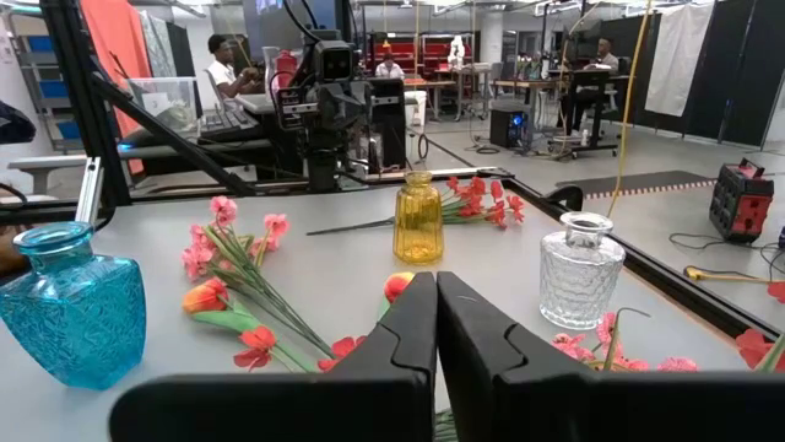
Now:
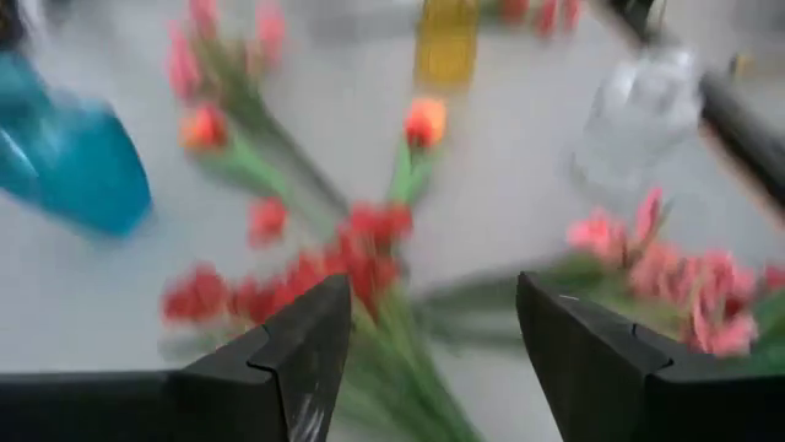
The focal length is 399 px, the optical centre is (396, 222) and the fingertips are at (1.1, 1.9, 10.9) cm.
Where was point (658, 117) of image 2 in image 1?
[591, 254]
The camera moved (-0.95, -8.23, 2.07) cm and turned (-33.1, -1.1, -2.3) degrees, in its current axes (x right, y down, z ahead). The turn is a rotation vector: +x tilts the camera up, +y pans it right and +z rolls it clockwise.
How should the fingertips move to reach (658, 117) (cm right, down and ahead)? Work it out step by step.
Match in image 1: (591, 254)
Lens distortion: small
With the camera's turn undone = (591, 254) rotated by (33.1, 1.1, 2.3) degrees = (630, 14)
Parallax in y = 14 − 117 = -103 px
Pixels from centre = 14 − 222 = -208 px
Depth = (focal length × move down − pixels from centre × move ahead) ÷ parallax = (399 × (-8.23) − (-208) × 2.07) ÷ (-103) = (-3283.77 − (-430.56)) ÷ (-103) = -2853.21 ÷ (-103) = 27.7 cm
Right of the camera ≈ 18.4 cm
Down from the camera ≈ -7.4 cm
From the fingertips = (right, down, depth) − fingertips = (18.4, -7.4, 27.7) − (1.1, 1.9, 10.9) = (17.3, -9.3, 16.8) cm
Between the fingers? no
